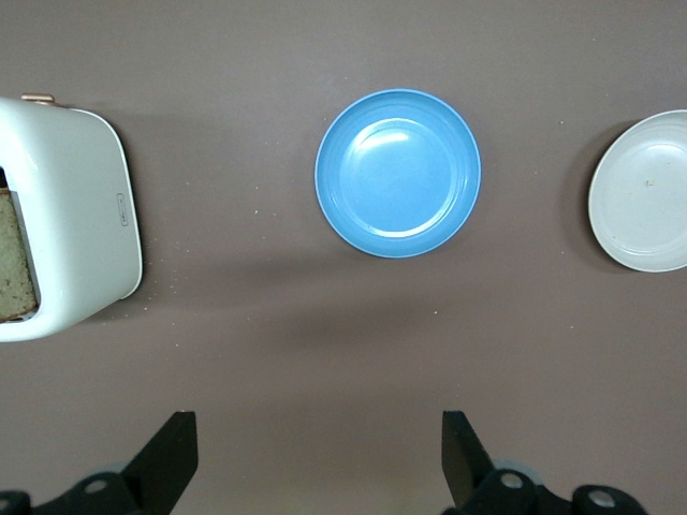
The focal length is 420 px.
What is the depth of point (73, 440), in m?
0.594
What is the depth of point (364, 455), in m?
0.610
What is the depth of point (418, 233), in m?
0.524
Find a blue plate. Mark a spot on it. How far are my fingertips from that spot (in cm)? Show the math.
Where the fingertips would meet: at (320, 419), depth ≈ 16.4 cm
Blue plate: at (397, 165), depth ≈ 50.8 cm
Ahead = object depth − fingertip depth = 50.8 − 16.4 = 34.4 cm
Right of the fingertips ≈ 7.2 cm
Down from the fingertips ≈ -18.0 cm
Total distance = √(ahead² + right² + down²) = √(34.4² + 7.2² + (-18.0)²) = 39.5 cm
